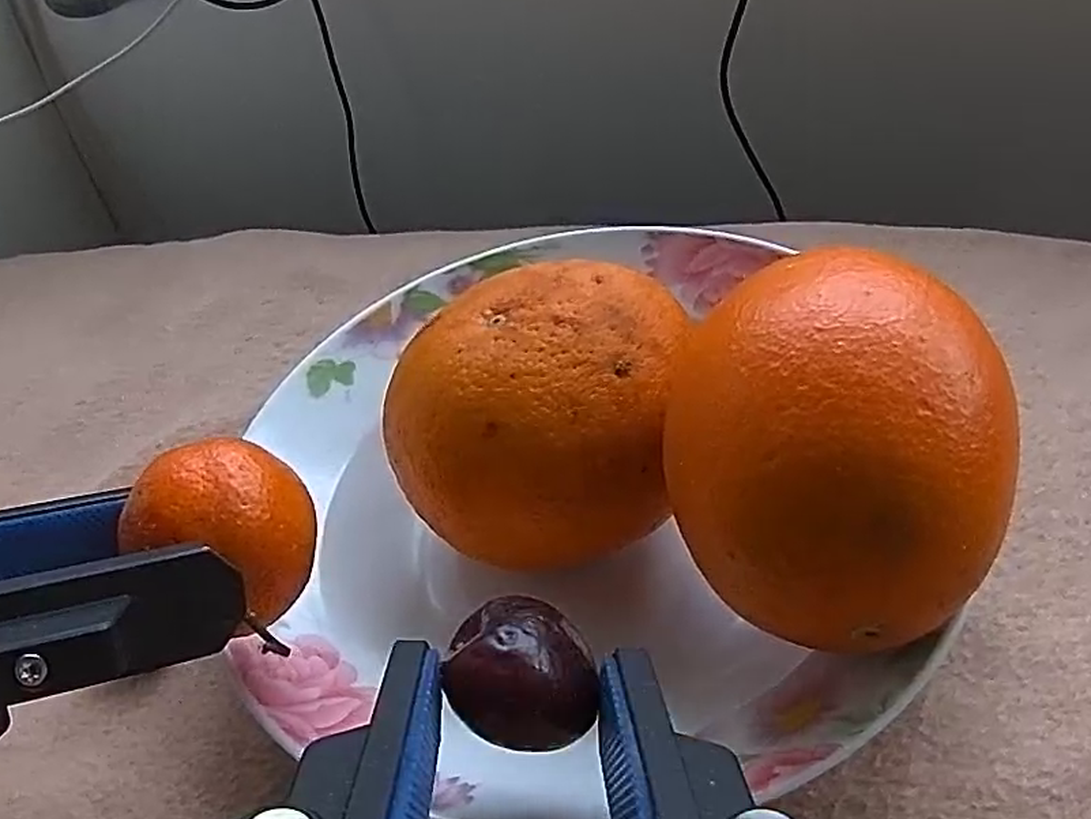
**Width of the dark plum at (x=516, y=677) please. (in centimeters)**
Around 2.0 centimeters across.

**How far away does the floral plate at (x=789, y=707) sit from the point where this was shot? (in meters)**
Around 0.141 meters.

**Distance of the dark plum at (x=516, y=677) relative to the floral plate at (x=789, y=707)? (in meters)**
I get 0.059 meters.

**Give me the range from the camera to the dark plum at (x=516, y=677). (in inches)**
I'd estimate 4.5 inches.

